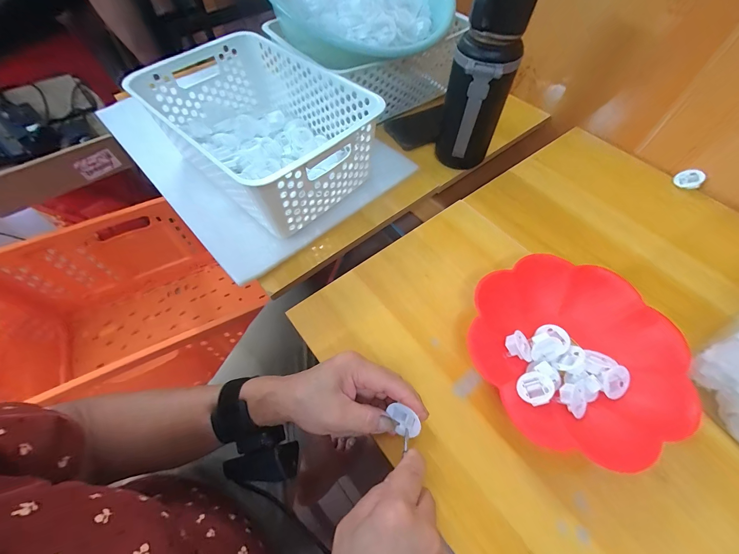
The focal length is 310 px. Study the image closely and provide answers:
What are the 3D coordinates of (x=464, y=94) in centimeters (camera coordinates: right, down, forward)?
(12.1, -23.4, 40.2)

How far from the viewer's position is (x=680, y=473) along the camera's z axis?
0.289m

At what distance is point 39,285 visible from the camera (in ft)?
2.402

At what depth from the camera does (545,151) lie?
1.732 feet

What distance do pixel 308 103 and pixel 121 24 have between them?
48.3 centimetres

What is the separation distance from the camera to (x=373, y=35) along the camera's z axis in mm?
450

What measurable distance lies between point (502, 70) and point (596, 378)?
1.165 feet

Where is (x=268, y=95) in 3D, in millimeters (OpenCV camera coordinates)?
(-171, -308, 533)

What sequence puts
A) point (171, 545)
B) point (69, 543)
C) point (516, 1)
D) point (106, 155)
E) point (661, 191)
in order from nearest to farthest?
point (69, 543) < point (171, 545) < point (516, 1) < point (661, 191) < point (106, 155)

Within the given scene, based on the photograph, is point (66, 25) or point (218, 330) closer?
point (218, 330)

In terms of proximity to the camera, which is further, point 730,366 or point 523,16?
point 523,16

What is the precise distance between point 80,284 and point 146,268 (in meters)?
0.139

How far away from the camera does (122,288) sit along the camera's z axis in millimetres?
854

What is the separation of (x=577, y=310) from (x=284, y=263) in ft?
1.154

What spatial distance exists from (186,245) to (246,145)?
494 millimetres

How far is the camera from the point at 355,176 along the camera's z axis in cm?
43.1

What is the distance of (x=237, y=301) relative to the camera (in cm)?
91.1

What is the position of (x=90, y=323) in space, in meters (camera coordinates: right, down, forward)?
(-0.746, 0.125, 0.839)

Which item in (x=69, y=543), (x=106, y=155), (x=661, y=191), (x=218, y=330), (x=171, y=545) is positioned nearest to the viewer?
(x=69, y=543)

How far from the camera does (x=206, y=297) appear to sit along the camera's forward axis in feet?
2.989

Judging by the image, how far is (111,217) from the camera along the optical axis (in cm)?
70.0

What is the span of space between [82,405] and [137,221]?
1.932ft

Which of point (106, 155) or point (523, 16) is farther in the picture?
point (106, 155)
